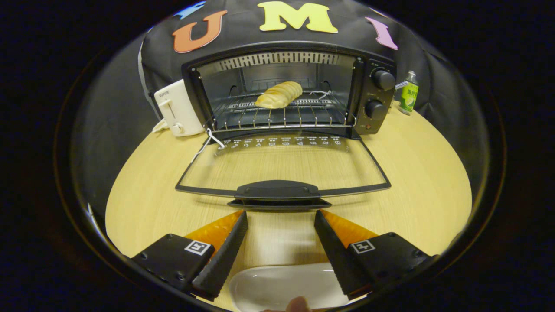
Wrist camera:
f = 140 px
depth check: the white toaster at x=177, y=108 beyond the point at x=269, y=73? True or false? False.
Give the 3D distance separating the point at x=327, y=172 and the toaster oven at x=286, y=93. 149 millimetres.
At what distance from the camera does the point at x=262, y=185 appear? 136 millimetres.
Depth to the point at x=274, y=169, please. 203 millimetres.
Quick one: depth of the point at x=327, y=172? 189 millimetres.
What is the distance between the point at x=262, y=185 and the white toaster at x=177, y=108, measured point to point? 265 millimetres.
